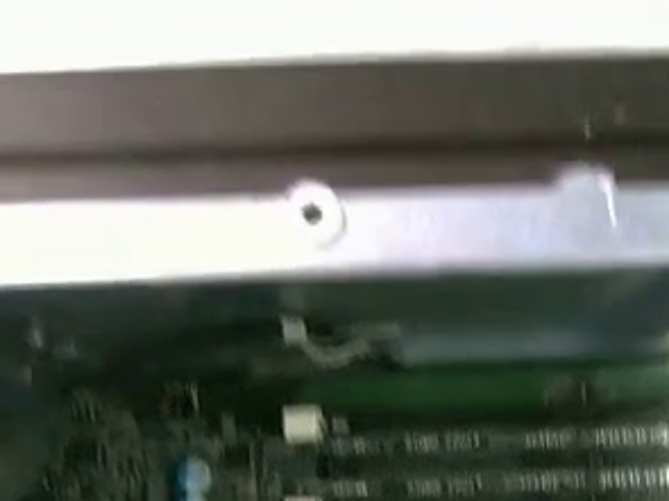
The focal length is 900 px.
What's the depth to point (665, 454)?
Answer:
21.3cm.
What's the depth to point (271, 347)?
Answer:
19.0cm.
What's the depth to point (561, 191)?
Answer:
7.6cm.
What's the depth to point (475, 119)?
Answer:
7.6cm.
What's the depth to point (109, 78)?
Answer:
7.8cm.
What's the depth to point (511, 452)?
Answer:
21.4cm.
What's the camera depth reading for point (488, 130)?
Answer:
7.6cm.
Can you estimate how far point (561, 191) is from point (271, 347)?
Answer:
12.2cm.
